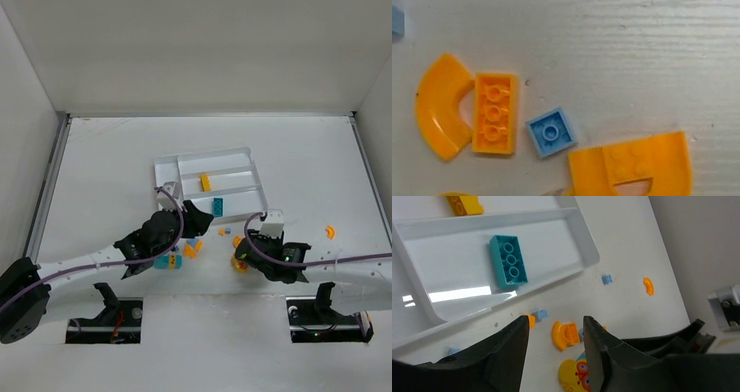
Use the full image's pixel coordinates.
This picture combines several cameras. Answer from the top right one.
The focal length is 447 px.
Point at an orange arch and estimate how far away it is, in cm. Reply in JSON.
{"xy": [630, 180], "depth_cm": 18.0}
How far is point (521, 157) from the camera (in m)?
0.19
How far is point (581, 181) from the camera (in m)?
0.18
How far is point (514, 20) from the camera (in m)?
0.19
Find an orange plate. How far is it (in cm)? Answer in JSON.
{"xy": [495, 112], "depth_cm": 18.3}
